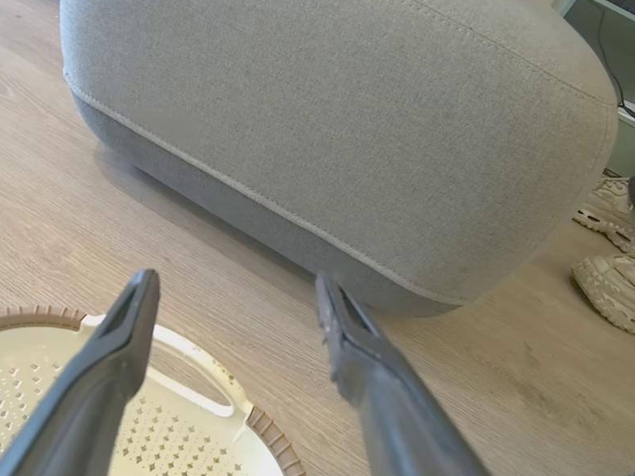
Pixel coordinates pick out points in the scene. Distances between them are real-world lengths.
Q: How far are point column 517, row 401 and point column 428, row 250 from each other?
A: 300 millimetres
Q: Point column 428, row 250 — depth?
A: 414 millimetres
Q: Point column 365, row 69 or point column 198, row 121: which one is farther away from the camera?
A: point column 198, row 121
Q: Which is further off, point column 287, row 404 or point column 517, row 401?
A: point column 517, row 401
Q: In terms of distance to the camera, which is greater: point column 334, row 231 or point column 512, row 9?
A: point column 334, row 231
